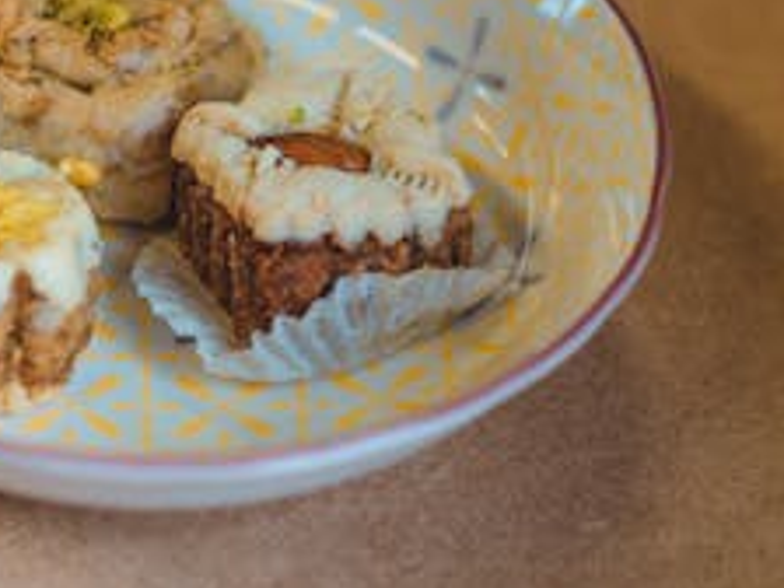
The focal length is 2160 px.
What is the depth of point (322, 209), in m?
0.361
